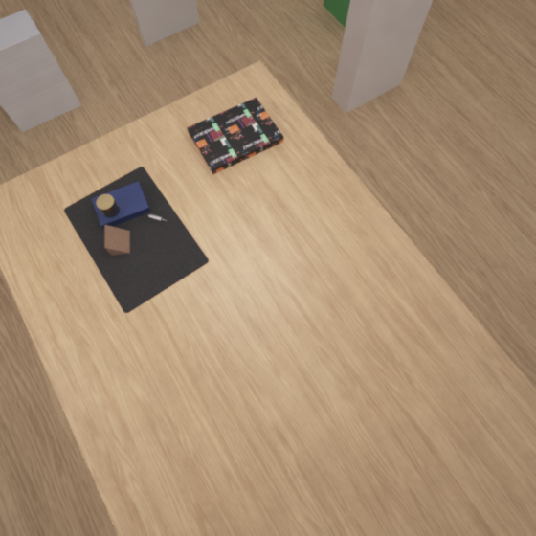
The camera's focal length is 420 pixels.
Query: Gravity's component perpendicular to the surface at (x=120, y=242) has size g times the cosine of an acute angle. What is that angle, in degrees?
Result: 46°.
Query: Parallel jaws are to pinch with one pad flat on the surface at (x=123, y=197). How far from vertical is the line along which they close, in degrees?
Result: 0°.
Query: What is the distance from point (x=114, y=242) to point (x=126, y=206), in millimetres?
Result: 107mm.
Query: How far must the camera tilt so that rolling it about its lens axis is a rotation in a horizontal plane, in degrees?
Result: 21°.
